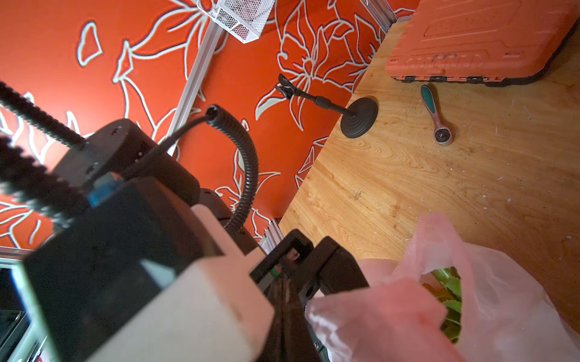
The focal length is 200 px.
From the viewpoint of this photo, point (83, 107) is 46.4 cm away.
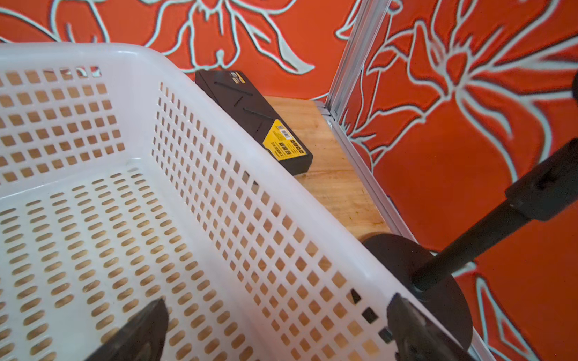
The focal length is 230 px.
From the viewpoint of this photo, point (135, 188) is 23.5 cm away.
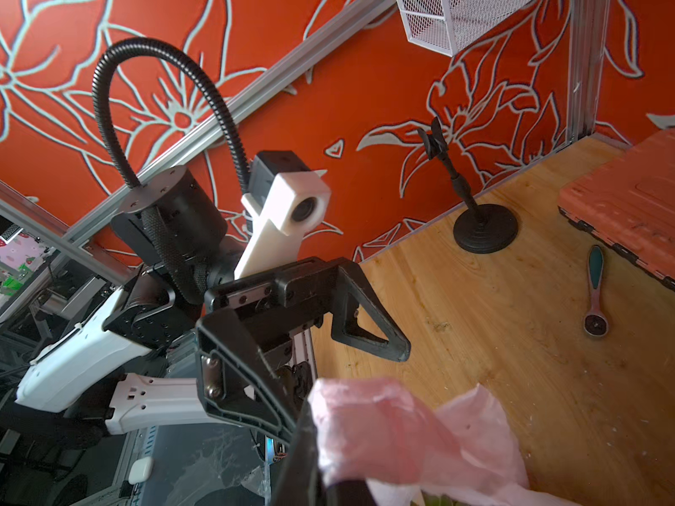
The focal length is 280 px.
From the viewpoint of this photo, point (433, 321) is 54.6 cm away.
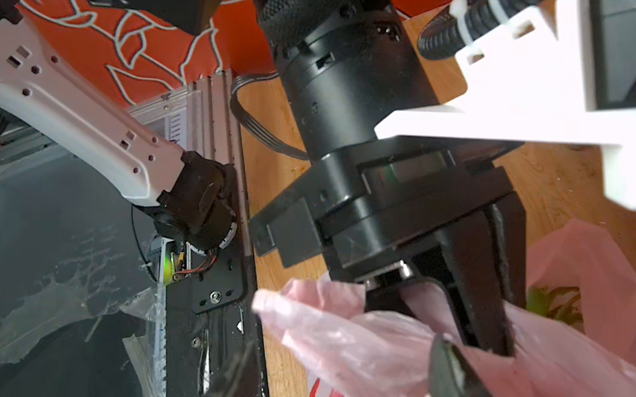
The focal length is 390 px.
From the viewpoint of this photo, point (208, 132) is 68.0 cm away.
